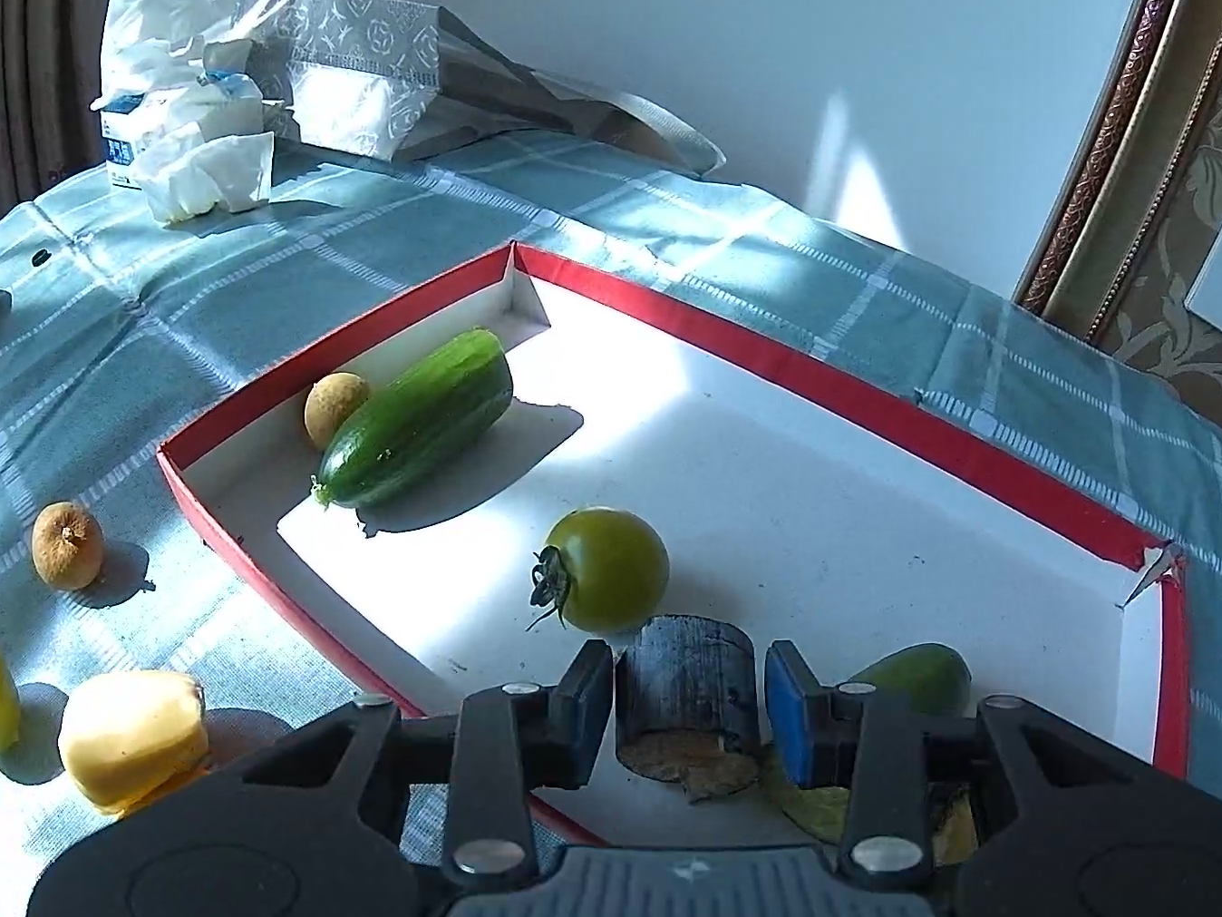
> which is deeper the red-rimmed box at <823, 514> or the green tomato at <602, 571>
the red-rimmed box
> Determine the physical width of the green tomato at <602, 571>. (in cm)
3.3 centimeters
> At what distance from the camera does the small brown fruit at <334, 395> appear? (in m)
0.203 meters
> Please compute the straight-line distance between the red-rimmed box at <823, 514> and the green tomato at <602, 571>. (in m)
0.099 meters
